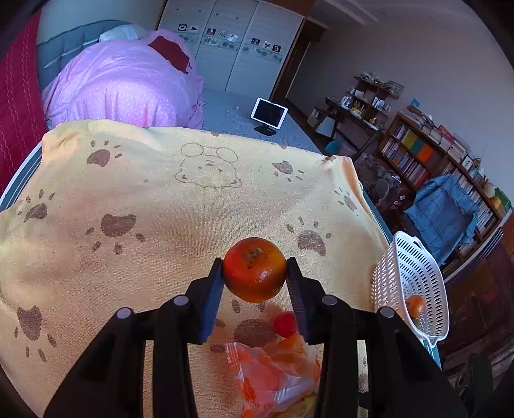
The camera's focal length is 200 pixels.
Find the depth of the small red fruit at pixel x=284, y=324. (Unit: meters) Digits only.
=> 0.161
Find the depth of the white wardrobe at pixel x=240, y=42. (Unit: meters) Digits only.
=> 2.442
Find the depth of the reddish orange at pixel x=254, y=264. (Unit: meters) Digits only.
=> 0.106
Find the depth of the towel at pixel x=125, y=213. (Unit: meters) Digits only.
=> 0.190
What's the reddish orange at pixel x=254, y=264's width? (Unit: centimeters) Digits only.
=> 3.6
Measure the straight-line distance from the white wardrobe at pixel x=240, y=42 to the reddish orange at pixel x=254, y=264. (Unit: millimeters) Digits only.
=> 3737
